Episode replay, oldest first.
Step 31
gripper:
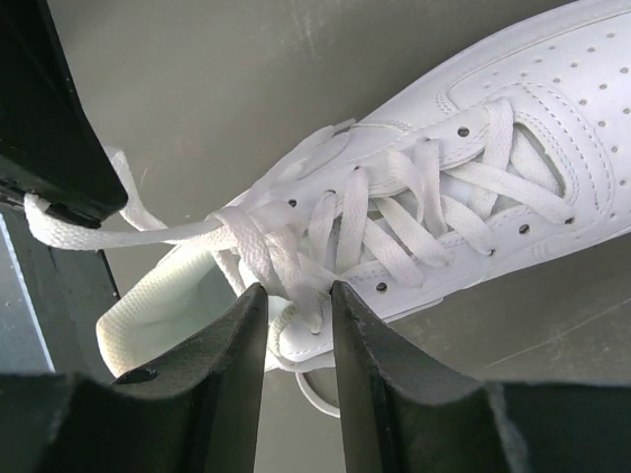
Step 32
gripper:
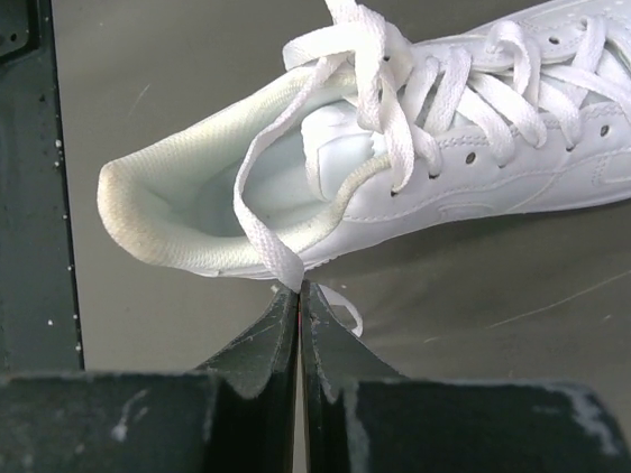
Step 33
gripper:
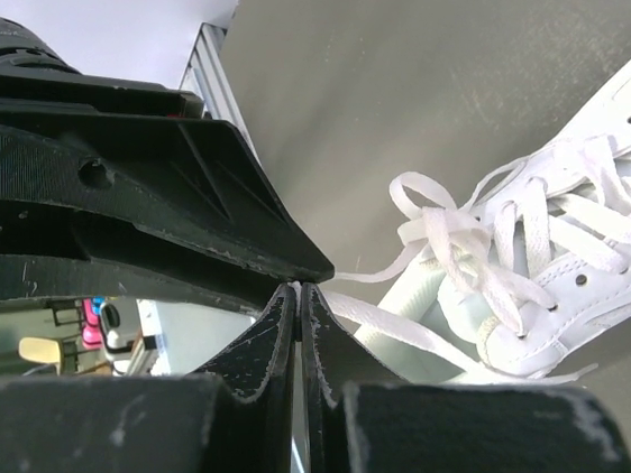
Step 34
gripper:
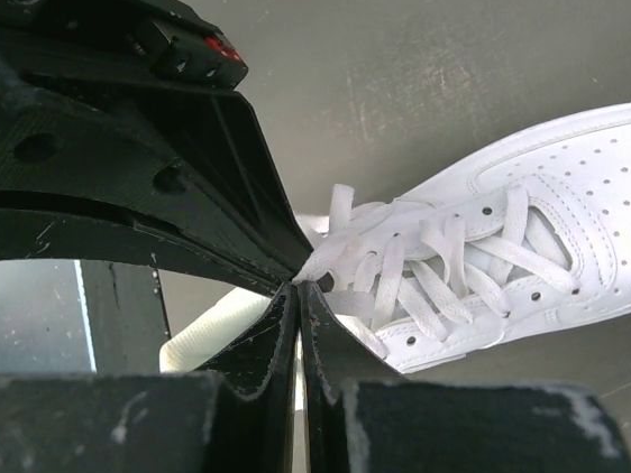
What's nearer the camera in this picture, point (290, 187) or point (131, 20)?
point (131, 20)

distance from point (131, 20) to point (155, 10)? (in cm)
0.7

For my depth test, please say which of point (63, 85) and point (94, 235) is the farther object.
point (94, 235)

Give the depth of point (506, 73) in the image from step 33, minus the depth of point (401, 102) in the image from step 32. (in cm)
12.9

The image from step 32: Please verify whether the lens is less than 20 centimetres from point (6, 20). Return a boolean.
False

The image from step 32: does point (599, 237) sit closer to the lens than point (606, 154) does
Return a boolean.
False

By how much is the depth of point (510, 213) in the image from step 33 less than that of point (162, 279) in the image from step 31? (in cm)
3.9

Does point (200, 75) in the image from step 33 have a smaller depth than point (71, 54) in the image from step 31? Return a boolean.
False

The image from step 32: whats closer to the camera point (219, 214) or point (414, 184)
point (414, 184)

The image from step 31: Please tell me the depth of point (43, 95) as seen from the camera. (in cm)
11.0

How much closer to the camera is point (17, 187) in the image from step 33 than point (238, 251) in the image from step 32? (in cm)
5.3

